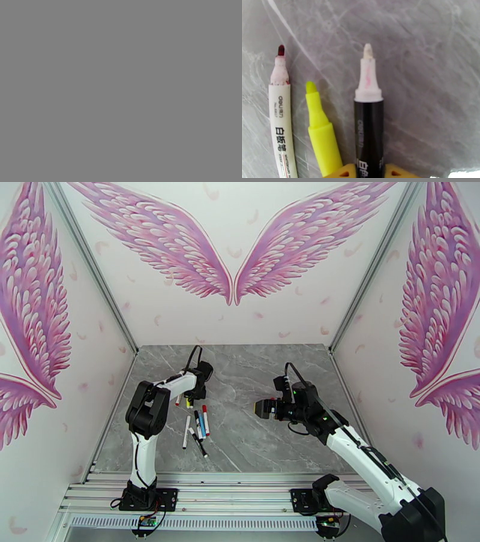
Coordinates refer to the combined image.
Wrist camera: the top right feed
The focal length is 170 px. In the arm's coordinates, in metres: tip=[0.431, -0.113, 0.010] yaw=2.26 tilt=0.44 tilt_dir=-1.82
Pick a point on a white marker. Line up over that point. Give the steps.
White marker: at (282, 138)
Going straight down, the gripper lands at: (376, 171)
Error right in the picture ≈ -0.064 m
Error up in the picture ≈ 0.014 m
Picture right, in the arm's axes = (cos(yaw), sin(yaw)) = (cos(2.26), sin(2.26)) = (-0.636, 0.772)
Picture up, in the arm's axes = (-sin(yaw), cos(yaw)) = (-0.772, -0.636)
Move = error right × picture right + error up × picture up = -0.064 × (-0.636, 0.772) + 0.014 × (-0.772, -0.636) = (0.030, -0.058) m
Target = tip + move = (0.431, -0.113) + (0.030, -0.058) = (0.461, -0.171) m
Distance to move = √(0.030² + (-0.058)²) = 0.065 m
Lined up before moving (within 0.02 m)? 0.065 ≥ 0.02, so no
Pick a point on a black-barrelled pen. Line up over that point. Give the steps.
Black-barrelled pen: at (369, 134)
Going straight down, the gripper lands at: (376, 171)
Error right in the picture ≈ 0.000 m
Error up in the picture ≈ 0.030 m
Picture right, in the arm's axes = (cos(yaw), sin(yaw)) = (cos(2.26), sin(2.26)) = (-0.636, 0.772)
Picture up, in the arm's axes = (-sin(yaw), cos(yaw)) = (-0.772, -0.636)
Move = error right × picture right + error up × picture up = 0.000 × (-0.636, 0.772) + 0.030 × (-0.772, -0.636) = (-0.023, -0.019) m
Target = tip + move = (0.431, -0.113) + (-0.023, -0.019) = (0.408, -0.132) m
Distance to move = √((-0.023)² + (-0.019)²) = 0.030 m
Lined up before moving (within 0.02 m)? 0.030 ≥ 0.02, so no
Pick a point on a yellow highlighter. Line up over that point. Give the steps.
Yellow highlighter: at (321, 138)
Going straight down, the gripper lands at: (376, 171)
Error right in the picture ≈ -0.031 m
Error up in the picture ≈ 0.020 m
Picture right, in the arm's axes = (cos(yaw), sin(yaw)) = (cos(2.26), sin(2.26)) = (-0.636, 0.772)
Picture up, in the arm's axes = (-sin(yaw), cos(yaw)) = (-0.772, -0.636)
Move = error right × picture right + error up × picture up = -0.031 × (-0.636, 0.772) + 0.020 × (-0.772, -0.636) = (0.004, -0.037) m
Target = tip + move = (0.431, -0.113) + (0.004, -0.037) = (0.435, -0.150) m
Distance to move = √(0.004² + (-0.037)²) = 0.037 m
Lined up before moving (within 0.02 m)? 0.037 ≥ 0.02, so no
